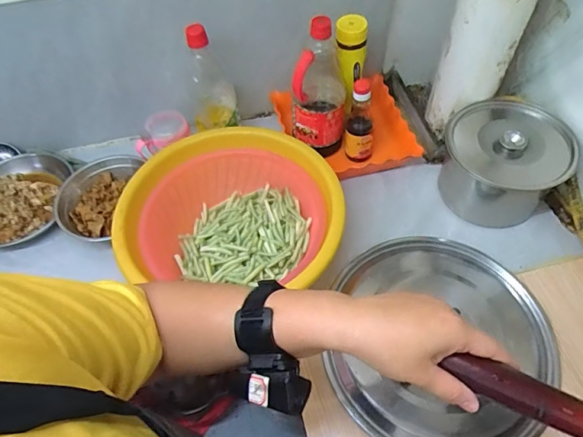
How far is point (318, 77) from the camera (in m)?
0.712
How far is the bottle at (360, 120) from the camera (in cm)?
77.4
